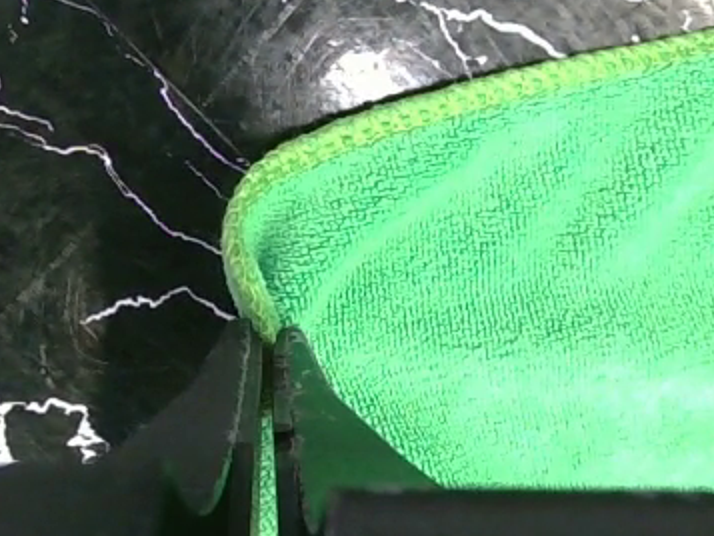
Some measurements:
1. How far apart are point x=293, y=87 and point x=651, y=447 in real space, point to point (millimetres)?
104 millimetres.
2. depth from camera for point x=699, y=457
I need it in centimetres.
17.0 centimetres.
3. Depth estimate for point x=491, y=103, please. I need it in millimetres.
143 millimetres.
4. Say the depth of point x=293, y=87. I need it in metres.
0.139 metres.
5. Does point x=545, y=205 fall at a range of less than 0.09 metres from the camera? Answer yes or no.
No.
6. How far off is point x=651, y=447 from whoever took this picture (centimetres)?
16.7 centimetres.
